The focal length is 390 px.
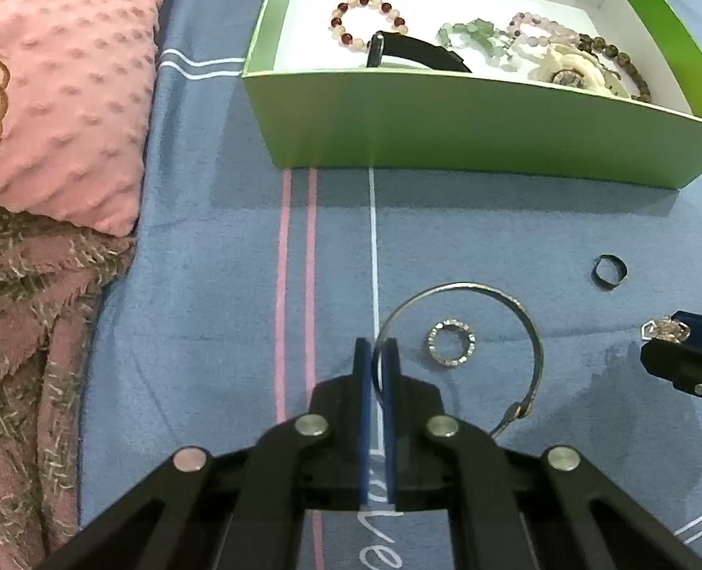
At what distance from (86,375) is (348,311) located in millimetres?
149

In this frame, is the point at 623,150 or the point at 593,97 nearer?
the point at 593,97

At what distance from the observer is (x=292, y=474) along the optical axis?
0.068 m

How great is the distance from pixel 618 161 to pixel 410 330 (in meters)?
0.150

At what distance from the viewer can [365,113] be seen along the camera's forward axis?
154mm

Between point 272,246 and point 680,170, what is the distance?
0.816 ft

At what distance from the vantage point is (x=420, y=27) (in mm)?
227

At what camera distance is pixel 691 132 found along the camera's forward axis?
133 mm

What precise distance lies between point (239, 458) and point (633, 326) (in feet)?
0.668

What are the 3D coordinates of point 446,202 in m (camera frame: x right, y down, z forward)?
(0.050, -0.043, 0.195)

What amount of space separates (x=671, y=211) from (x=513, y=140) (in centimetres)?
13.9

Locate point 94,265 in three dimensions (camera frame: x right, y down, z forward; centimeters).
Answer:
(-13.4, -0.7, 17.1)

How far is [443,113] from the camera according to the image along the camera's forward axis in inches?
6.00

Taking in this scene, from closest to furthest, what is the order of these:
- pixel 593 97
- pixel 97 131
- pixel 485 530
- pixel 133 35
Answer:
pixel 485 530, pixel 593 97, pixel 97 131, pixel 133 35

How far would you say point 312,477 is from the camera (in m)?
0.072

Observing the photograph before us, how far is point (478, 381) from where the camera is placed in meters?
0.171

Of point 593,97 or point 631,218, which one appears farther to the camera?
point 631,218

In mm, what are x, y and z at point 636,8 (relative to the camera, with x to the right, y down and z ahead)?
(230, -219, 189)

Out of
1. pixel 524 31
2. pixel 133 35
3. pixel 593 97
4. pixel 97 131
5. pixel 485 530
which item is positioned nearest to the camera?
pixel 485 530

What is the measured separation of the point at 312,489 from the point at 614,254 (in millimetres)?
202

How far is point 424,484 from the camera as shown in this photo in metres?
0.069

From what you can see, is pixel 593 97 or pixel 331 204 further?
pixel 331 204

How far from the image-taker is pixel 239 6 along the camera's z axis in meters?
0.243
